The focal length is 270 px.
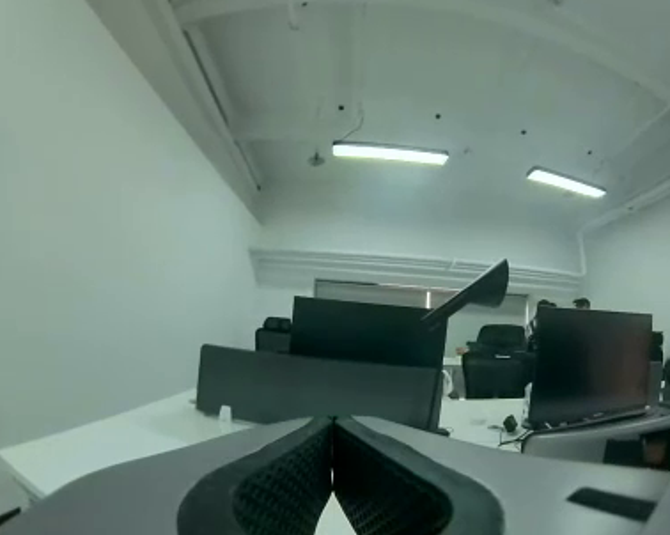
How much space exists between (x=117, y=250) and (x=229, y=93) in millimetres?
2362

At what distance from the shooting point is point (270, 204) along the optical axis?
163.01 inches

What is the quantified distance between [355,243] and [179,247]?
2.436 metres

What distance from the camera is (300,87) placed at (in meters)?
2.628

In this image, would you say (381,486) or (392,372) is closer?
(381,486)

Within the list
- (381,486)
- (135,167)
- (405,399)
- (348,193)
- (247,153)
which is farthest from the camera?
(348,193)

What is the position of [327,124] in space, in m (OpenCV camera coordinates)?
(-0.090, -1.705, 2.998)

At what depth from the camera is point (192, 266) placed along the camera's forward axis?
2203mm

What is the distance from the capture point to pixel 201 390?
806mm

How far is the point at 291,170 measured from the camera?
13.063 feet

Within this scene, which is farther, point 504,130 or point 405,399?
point 504,130

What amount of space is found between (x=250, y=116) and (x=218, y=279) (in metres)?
2.068

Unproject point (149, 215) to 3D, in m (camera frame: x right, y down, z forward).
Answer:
(-1.277, -0.379, 1.621)

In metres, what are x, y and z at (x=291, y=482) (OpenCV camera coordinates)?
(-0.013, 0.065, 0.066)

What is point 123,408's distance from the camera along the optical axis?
1269 mm

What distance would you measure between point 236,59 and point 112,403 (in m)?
3.169

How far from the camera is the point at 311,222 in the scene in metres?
4.004

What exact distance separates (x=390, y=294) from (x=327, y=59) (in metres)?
3.169

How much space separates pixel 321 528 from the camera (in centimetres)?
34.1

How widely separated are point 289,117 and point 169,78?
1484 mm

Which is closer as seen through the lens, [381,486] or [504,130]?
[381,486]

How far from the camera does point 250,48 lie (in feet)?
7.152

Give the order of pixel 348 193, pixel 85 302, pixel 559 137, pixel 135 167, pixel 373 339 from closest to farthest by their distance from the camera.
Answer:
pixel 373 339
pixel 85 302
pixel 135 167
pixel 559 137
pixel 348 193
